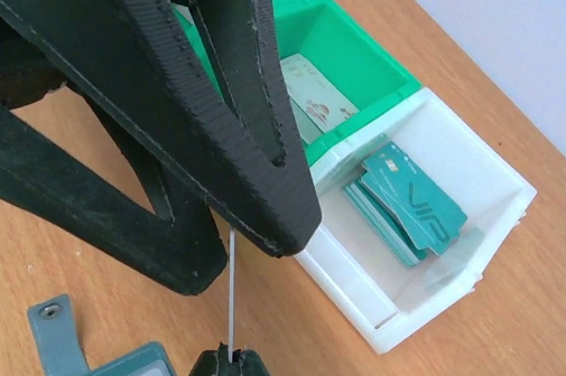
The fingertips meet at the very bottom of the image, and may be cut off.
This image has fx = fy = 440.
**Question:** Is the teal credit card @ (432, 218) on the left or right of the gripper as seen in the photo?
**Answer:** The answer is right.

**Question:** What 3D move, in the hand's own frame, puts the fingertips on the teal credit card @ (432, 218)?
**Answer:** Move 163 mm to the right, 82 mm down and 248 mm forward.

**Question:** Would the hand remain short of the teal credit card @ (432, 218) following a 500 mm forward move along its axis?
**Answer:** no

